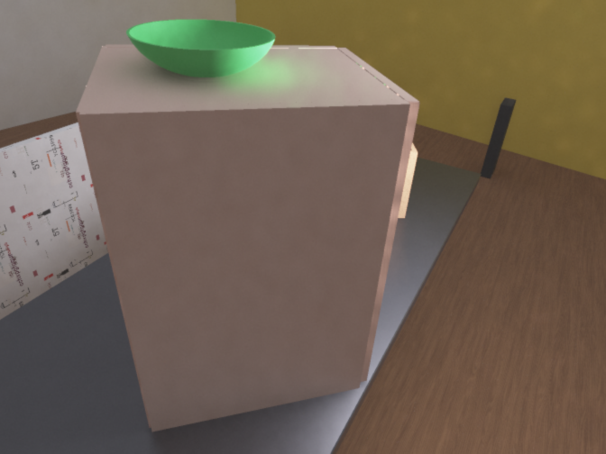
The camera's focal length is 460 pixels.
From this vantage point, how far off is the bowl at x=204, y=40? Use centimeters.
54.3 centimeters.
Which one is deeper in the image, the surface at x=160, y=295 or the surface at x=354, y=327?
The surface at x=354, y=327.
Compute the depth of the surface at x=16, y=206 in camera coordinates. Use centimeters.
111.2 centimeters.
